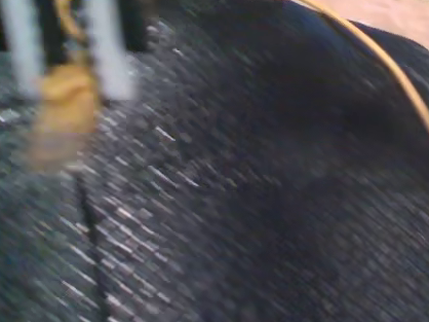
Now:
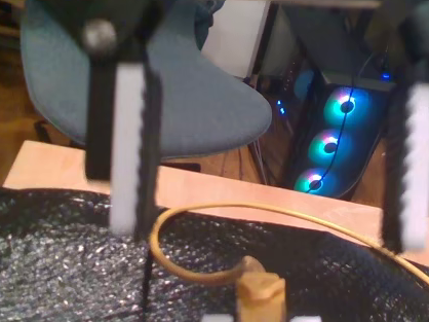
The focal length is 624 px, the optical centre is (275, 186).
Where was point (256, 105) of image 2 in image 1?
out of view
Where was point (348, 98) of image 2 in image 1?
out of view
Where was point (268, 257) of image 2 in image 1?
[220, 25]
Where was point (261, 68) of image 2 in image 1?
out of view
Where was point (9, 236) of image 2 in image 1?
out of view
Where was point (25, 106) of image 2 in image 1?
out of view
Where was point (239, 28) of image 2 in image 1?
out of view
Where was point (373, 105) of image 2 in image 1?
out of view
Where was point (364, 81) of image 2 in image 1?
out of view
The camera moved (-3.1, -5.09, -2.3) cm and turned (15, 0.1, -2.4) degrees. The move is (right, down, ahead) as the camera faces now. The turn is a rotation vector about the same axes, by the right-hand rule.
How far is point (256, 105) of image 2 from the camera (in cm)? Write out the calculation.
Same point in image 1: out of view, so can't triangulate
Depth: about 129.9 cm
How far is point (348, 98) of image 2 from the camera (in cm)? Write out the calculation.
Same point in image 1: out of view, so can't triangulate
Depth: about 146.6 cm
